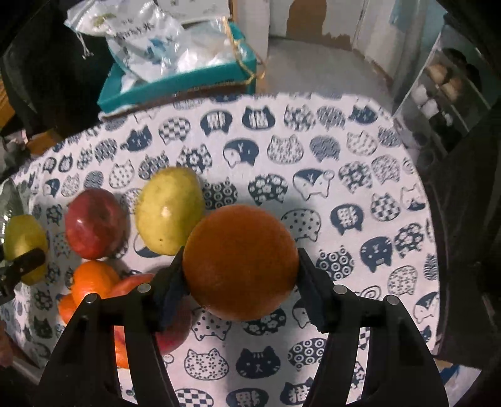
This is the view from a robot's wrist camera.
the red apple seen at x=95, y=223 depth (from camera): 13.9 centimeters
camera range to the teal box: 28.8 centimeters
